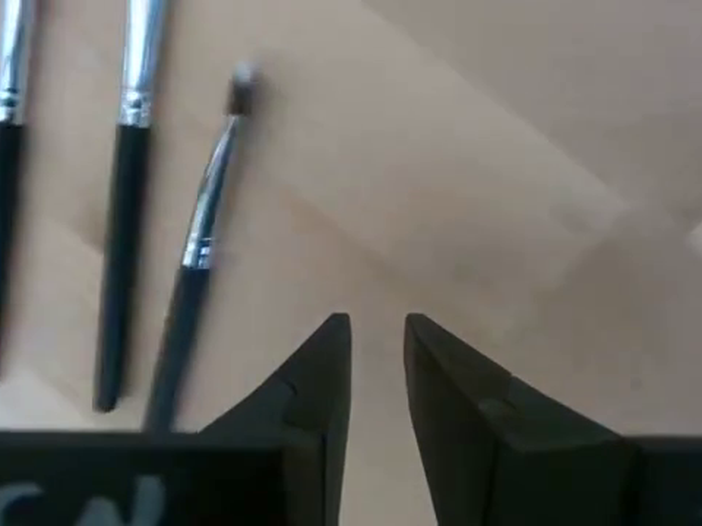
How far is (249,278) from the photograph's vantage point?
0.12 metres

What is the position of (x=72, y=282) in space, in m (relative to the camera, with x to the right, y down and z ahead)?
(-0.078, 0.006, 0.130)

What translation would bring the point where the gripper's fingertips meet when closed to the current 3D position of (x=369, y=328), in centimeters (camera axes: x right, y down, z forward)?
(-0.3, -0.3, 0.8)

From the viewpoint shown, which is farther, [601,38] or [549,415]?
[601,38]

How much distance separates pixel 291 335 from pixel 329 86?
61 mm

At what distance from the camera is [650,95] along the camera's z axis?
0.10 m

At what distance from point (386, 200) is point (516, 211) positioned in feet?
0.10

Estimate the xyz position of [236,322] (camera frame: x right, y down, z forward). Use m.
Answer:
(-0.030, 0.015, 0.122)

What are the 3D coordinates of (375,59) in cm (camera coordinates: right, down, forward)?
(0.5, -4.6, 10.6)

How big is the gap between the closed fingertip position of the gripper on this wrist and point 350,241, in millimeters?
25

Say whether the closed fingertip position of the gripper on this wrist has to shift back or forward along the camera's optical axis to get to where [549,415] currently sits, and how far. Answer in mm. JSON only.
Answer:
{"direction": "back", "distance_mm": 46}

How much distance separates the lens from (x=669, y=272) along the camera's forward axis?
0.10 m

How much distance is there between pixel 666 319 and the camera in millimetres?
105

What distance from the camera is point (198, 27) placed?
0.11 metres

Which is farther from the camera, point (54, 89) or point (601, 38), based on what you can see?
point (54, 89)

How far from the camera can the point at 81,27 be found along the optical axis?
0.12 m

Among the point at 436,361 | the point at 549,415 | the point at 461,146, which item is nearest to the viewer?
the point at 549,415

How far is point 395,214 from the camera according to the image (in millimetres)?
111

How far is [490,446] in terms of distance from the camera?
6.5cm

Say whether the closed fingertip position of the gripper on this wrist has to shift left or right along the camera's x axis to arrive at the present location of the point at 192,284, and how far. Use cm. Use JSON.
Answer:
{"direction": "left", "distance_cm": 4.8}

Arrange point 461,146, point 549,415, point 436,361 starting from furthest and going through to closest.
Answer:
1. point 461,146
2. point 436,361
3. point 549,415

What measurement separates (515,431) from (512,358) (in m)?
0.06

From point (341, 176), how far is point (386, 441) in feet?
0.23

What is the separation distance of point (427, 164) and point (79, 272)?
99 mm

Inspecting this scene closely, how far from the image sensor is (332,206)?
0.11 m

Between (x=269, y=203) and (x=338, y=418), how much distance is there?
59 mm

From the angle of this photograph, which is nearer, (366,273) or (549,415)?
(549,415)
